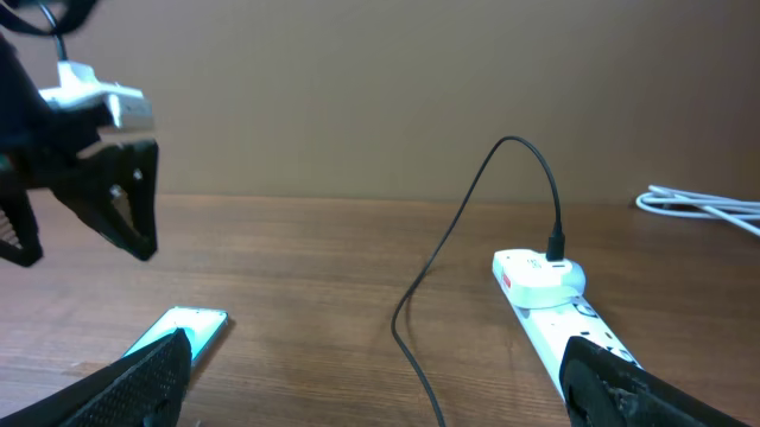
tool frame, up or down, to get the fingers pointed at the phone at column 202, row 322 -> Down
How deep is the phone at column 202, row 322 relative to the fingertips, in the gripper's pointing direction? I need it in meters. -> 0.218 m
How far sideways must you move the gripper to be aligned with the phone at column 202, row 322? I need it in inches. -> Left 6.6 in
